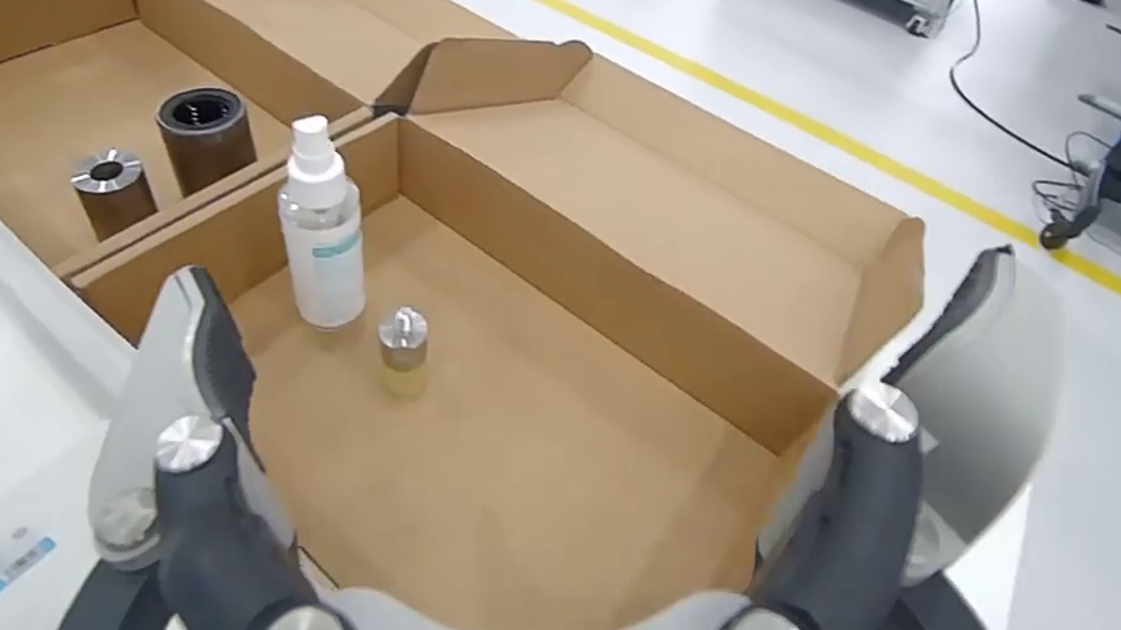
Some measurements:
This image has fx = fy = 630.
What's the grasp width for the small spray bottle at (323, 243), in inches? I'd put it at 1.6 inches.
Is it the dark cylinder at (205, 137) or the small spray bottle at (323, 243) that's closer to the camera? The small spray bottle is nearer the lens.
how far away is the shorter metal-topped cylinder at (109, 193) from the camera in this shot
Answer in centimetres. I'd estimate 35.8 centimetres.
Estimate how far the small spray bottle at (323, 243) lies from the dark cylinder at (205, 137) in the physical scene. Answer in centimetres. Roughly 12.6 centimetres.
